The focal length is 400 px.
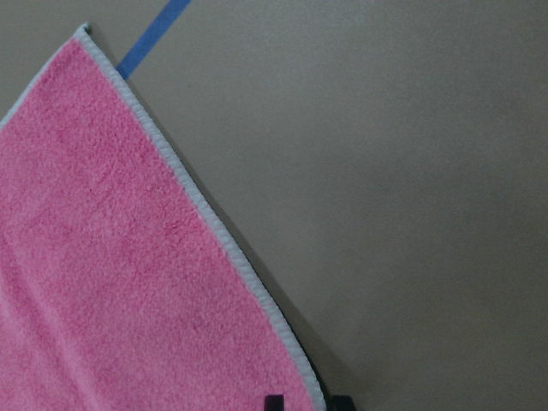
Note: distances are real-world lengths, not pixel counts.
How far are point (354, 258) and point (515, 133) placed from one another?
75 mm

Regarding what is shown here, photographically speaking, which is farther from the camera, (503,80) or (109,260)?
(109,260)

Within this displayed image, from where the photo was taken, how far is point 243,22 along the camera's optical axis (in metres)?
0.18

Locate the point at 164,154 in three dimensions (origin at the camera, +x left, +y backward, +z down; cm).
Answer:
(5.4, -19.6, -2.5)

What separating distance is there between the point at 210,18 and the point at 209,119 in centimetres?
4.9

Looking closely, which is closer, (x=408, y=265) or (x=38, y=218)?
(x=408, y=265)

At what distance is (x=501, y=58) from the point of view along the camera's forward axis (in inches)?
5.71

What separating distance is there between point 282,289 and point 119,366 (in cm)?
9.6

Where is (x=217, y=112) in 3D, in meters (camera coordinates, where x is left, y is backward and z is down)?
(0.027, -0.187, -0.043)

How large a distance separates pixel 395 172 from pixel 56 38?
0.20 m

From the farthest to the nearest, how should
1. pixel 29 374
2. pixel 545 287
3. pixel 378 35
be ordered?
pixel 29 374 → pixel 378 35 → pixel 545 287

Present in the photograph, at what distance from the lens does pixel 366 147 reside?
0.530 feet

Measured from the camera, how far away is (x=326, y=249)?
166 mm

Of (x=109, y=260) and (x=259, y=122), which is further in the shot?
(x=109, y=260)

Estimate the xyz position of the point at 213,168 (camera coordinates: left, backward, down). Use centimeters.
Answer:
(2.9, -18.7, -1.7)

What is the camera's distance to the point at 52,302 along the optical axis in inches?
8.61

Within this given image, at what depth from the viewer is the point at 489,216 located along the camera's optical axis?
0.476 ft

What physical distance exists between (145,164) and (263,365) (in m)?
0.11

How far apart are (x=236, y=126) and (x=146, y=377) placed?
12.9 centimetres

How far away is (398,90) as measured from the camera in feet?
0.52

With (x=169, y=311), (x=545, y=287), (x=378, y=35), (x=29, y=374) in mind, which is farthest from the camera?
(x=29, y=374)

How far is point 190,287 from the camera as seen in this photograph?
7.32 inches

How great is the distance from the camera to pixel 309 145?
170 millimetres
